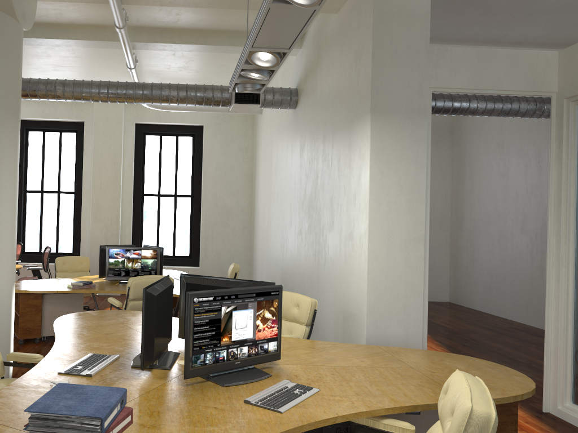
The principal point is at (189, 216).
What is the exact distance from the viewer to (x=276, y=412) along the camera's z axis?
2.55 m

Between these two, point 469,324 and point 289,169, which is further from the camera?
point 469,324

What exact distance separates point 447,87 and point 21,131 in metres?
9.39

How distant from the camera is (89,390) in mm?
2139

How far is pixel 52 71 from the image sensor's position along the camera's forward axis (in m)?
9.35

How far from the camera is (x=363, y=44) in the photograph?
16.1 feet

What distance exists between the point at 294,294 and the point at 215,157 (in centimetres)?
693

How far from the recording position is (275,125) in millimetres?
9132

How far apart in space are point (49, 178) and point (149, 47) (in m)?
11.3

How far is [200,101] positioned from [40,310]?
3771 mm

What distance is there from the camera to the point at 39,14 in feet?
22.1

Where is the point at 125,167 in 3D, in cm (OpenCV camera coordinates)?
(-147, -113, 1148)

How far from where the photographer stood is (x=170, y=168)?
63.1 ft

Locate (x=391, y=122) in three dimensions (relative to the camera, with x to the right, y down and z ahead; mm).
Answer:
(1890, -883, 4673)

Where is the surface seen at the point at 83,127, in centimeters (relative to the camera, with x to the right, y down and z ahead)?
(-245, -208, 1165)

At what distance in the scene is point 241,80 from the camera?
416 centimetres

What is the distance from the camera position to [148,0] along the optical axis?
5548mm

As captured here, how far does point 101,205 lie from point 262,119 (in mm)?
3994

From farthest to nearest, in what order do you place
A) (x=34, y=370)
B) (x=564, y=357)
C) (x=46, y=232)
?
(x=46, y=232) > (x=564, y=357) > (x=34, y=370)

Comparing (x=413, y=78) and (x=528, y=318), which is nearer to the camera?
(x=413, y=78)

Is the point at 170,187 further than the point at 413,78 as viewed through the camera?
Yes

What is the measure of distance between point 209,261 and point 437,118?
630 cm

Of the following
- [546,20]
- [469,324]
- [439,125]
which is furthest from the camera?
[439,125]
